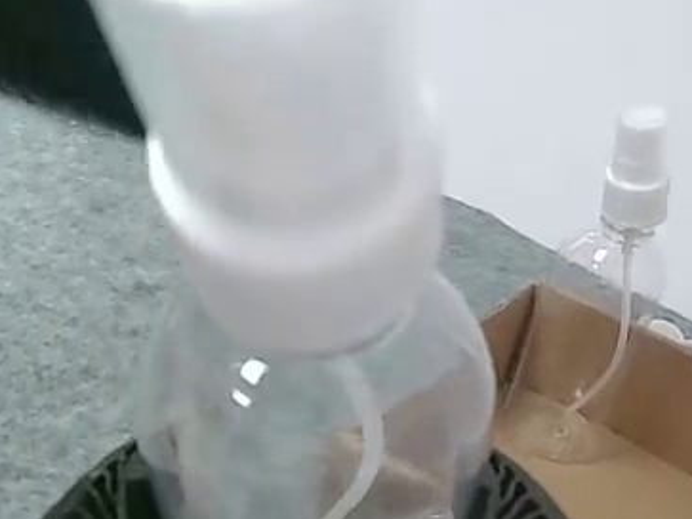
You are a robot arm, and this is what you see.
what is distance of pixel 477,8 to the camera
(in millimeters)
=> approximately 582 mm
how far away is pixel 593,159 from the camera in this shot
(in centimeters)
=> approximately 55.6 cm
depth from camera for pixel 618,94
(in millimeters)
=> approximately 535 mm
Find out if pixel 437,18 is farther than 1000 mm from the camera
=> no
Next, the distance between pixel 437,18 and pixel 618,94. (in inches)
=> approximately 5.6 in
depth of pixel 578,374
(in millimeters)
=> approximately 392 mm
